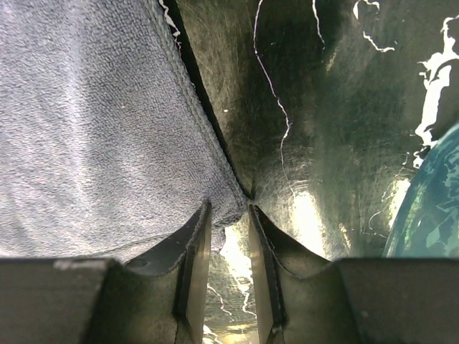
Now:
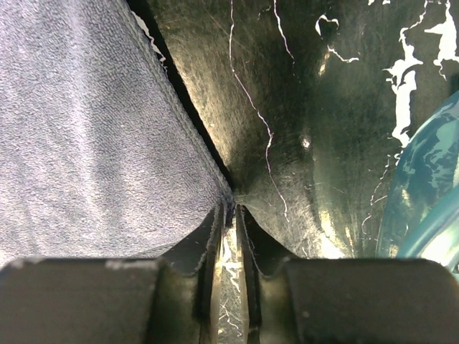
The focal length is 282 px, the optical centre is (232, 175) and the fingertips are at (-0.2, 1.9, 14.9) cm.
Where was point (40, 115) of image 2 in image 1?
[29, 89]
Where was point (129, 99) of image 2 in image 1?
[133, 78]
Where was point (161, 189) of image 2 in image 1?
[161, 177]
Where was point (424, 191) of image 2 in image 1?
[439, 191]
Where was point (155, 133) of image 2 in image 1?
[160, 116]
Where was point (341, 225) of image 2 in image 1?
[348, 220]
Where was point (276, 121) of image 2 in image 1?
[296, 111]
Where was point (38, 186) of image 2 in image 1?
[24, 167]
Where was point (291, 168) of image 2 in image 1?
[305, 160]
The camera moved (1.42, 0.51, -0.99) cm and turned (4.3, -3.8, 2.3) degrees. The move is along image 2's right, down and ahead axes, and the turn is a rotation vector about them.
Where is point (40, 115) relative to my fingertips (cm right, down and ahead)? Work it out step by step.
Same point in image 1: (29, 89)
Lens distortion: small
Corrected for the turn = (29, 89) rotated by (-4.3, 3.8, -2.3) degrees = (57, 122)
Disparity in x = 57 - 40 = 17 px
Pixels from centre = 57 - 232 = -175 px
Depth = (focal length · move right - pixels from centre · move ahead) / disparity = (282 · 1.42 - (-175) · (-0.99)) / 17 = (400.44 - 173.25) / 17 = 227.19 / 17 = 13.4 cm
Right of the camera ≈ -9.3 cm
Down from the camera ≈ -2.9 cm
Offset = (right, down, depth) - fingertips = (-9.3, -2.9, 13.4) - (-0.2, 1.9, 14.9) = (-9.1, -4.8, -1.5) cm
Between the fingers? no
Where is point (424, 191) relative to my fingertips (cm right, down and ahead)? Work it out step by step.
Same point in image 1: (439, 191)
Lens distortion: small
Corrected for the turn = (439, 191) rotated by (-4.3, 3.8, -2.3) degrees = (472, 205)
Disparity in x = 472 - 424 = 48 px
Pixels from centre = 472 - 232 = 240 px
Depth = (focal length · move right - pixels from centre · move ahead) / disparity = (282 · 1.42 - 240 · (-0.99)) / 48 = (400.44 - (-237.6)) / 48 = 638.04 / 48 = 13.3 cm
Right of the camera ≈ 9.2 cm
Down from the camera ≈ 0.8 cm
Offset = (right, down, depth) - fingertips = (9.2, 0.8, 13.3) - (-0.2, 1.9, 14.9) = (9.4, -1.1, -1.6) cm
Between the fingers? no
